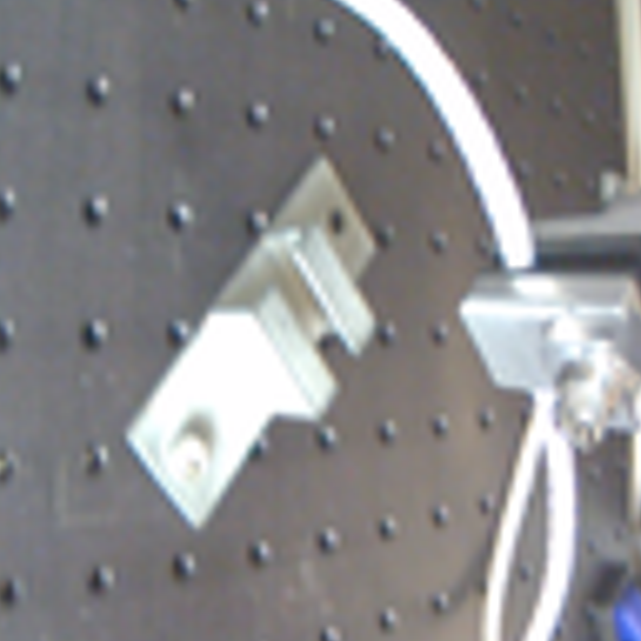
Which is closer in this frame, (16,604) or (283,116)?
(16,604)

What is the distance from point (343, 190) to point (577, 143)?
141mm

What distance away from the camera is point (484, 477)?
10.56 inches

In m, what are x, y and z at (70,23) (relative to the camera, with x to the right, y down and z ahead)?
(-0.068, -0.060, 0.179)

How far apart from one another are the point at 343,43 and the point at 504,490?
0.144 metres

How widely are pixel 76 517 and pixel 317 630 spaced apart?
85 mm

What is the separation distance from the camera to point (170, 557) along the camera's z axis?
0.195 metres

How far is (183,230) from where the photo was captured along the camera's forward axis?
19.8 centimetres

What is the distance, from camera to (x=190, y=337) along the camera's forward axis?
199mm

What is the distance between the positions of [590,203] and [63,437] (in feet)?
0.805

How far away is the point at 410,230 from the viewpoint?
247 millimetres

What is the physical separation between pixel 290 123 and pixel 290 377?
0.066 m

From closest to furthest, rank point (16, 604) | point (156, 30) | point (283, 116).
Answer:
1. point (16, 604)
2. point (156, 30)
3. point (283, 116)

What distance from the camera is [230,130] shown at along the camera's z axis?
20.7cm

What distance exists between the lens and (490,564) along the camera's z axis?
27.1 centimetres

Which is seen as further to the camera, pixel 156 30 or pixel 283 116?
pixel 283 116

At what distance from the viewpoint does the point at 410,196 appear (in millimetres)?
247

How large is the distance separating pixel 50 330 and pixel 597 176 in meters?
0.252

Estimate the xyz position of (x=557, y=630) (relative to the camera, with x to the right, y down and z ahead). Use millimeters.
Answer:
(106, 106, 298)

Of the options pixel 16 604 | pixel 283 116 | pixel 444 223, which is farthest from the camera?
pixel 444 223

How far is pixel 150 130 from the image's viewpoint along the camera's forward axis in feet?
0.632

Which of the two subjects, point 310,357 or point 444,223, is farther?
point 444,223

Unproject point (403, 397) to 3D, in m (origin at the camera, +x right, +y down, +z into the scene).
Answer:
(0.029, 0.020, 0.244)
